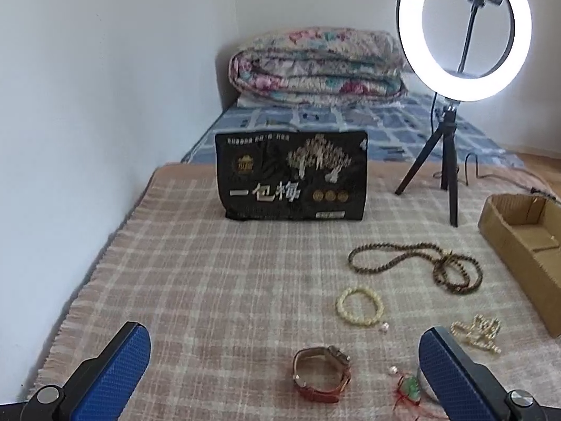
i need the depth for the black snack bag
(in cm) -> Roughly 50.7 cm.
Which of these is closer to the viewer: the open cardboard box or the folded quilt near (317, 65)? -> The open cardboard box.
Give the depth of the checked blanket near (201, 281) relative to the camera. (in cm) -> Roughly 42.2 cm.
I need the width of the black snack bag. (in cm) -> Roughly 14.6 cm.
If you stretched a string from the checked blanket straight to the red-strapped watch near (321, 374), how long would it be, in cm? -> Roughly 20.3 cm.
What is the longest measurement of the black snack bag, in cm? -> Roughly 23.7 cm.
